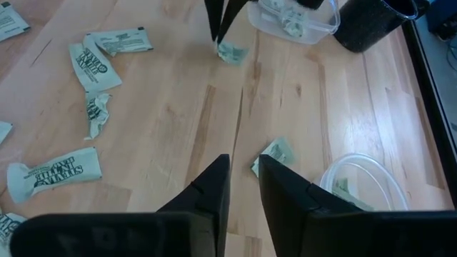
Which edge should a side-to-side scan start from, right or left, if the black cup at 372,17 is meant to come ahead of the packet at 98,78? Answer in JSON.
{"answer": "right"}
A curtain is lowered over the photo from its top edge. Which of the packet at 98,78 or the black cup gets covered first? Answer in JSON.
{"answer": "the black cup"}
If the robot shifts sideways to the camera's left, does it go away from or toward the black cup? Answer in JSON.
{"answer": "away from"}
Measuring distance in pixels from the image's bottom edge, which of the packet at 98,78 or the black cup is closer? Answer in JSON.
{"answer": "the packet"}
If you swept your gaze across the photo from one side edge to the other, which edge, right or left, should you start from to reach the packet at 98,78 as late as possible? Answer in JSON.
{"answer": "right"}
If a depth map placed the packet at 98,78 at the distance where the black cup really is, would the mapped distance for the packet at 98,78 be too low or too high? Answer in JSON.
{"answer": "too high"}
